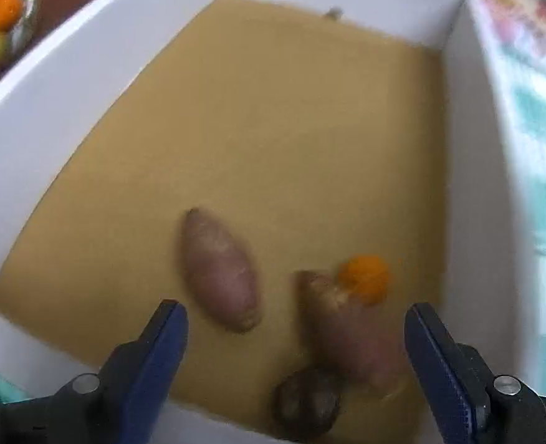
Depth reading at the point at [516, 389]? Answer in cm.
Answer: 7 cm
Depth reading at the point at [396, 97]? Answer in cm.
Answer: 36 cm
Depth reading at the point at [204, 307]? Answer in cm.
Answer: 22 cm
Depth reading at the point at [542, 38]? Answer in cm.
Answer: 74 cm
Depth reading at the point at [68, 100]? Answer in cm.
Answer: 24 cm
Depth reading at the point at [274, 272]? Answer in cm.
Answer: 25 cm
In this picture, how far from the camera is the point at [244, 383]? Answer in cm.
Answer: 21 cm
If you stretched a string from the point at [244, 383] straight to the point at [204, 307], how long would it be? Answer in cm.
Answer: 5 cm
